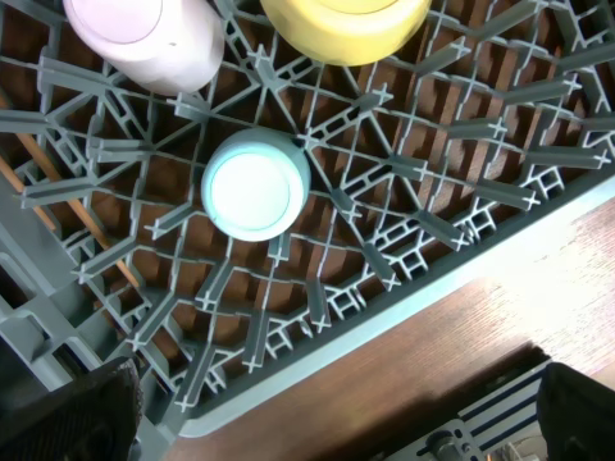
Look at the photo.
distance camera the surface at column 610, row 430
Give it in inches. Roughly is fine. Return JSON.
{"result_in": 3}
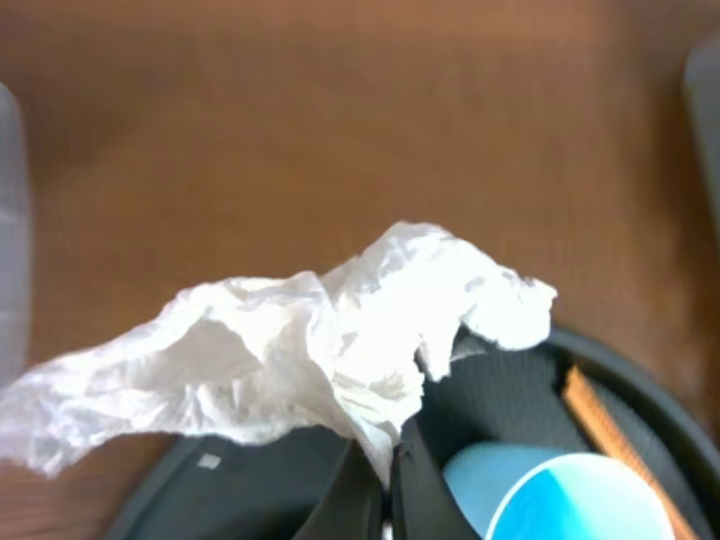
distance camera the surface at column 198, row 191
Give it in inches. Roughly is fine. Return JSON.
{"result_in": 10}
